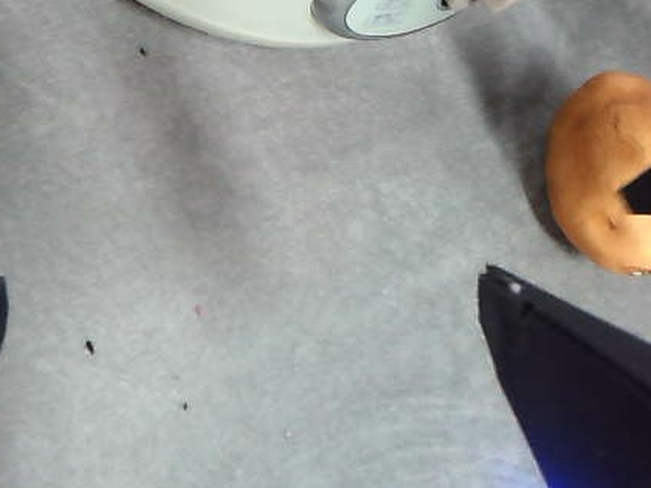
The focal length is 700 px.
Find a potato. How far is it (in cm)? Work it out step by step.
Pixel: (620, 123)
Opposite edges: (601, 73), (639, 274)
Size in the image = √((639 - 601)² + (274 - 73)²) = 205 px
True size ≈ 9.3 cm
Depth = focal length × true size / size in the image = 700 × 9.3 / 205 = 31.8 cm
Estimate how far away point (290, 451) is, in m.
0.275
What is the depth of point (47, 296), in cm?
26.7
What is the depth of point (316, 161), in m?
0.317
